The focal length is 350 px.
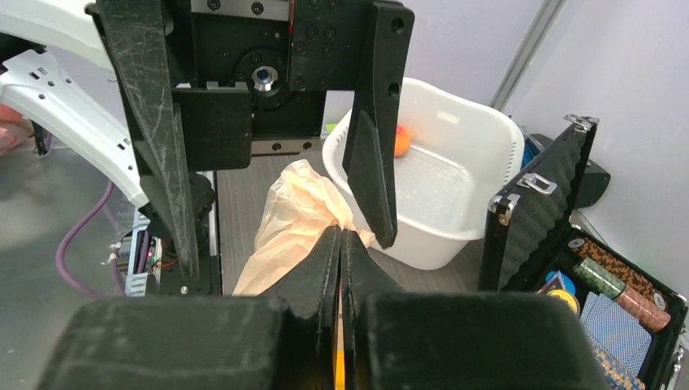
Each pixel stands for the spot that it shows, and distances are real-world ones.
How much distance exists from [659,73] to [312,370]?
784 millimetres

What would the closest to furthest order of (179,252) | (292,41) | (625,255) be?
(179,252), (292,41), (625,255)

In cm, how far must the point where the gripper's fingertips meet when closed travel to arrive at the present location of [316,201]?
1.8

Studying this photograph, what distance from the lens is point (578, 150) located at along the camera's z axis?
55.6cm

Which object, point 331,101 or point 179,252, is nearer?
point 179,252

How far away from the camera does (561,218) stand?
25.40 inches

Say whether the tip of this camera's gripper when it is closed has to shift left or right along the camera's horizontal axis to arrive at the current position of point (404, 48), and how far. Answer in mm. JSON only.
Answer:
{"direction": "right", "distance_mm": 33}

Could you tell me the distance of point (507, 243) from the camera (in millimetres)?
430

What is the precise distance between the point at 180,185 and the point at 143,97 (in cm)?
3.9

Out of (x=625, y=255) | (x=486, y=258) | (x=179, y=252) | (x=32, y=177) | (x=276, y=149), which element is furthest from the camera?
(x=625, y=255)

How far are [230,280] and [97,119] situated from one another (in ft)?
0.911

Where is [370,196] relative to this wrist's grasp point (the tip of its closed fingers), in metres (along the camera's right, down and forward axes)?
(0.016, -0.017, 0.042)

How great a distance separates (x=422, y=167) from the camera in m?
0.745

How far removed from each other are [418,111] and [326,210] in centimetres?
62.5

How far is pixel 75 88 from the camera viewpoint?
0.396 metres

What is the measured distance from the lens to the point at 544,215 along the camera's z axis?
56.7 centimetres

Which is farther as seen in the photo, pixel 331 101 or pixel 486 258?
pixel 331 101

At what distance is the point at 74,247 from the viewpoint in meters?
0.534

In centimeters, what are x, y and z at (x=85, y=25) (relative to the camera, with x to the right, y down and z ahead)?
(-21.3, -14.0, 28.4)

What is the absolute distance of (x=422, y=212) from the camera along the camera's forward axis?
0.668 meters

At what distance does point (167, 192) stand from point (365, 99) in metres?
0.109

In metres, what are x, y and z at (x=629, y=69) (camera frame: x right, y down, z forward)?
(0.510, -0.228, 0.627)

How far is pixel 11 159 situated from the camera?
2.036ft

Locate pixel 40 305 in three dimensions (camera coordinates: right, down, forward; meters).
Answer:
(-0.417, 0.148, 0.473)

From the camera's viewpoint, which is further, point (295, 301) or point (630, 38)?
point (630, 38)

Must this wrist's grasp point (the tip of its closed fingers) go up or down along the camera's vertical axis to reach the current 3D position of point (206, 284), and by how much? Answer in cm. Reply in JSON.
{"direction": "down", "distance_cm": 11.4}

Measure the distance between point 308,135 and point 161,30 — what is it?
10.3 centimetres
